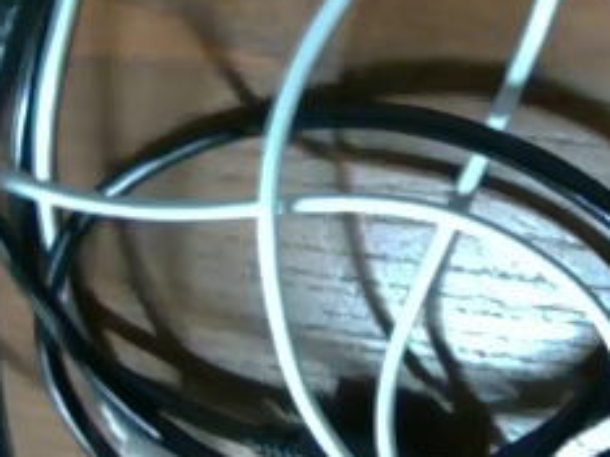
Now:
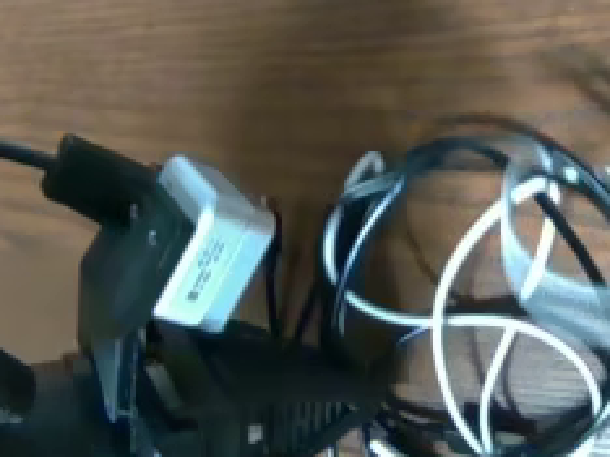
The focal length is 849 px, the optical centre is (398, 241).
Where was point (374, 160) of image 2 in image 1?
out of view
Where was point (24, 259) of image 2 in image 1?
out of view
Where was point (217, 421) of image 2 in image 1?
out of view
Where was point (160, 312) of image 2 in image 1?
out of view
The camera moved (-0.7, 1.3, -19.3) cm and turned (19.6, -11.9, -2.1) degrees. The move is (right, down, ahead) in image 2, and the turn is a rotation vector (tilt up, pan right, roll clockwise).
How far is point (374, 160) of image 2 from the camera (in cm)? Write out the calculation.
Same point in image 1: out of view, so can't triangulate
Depth: about 35.0 cm
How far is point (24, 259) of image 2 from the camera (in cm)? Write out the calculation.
Same point in image 1: out of view, so can't triangulate
Depth: about 47.0 cm
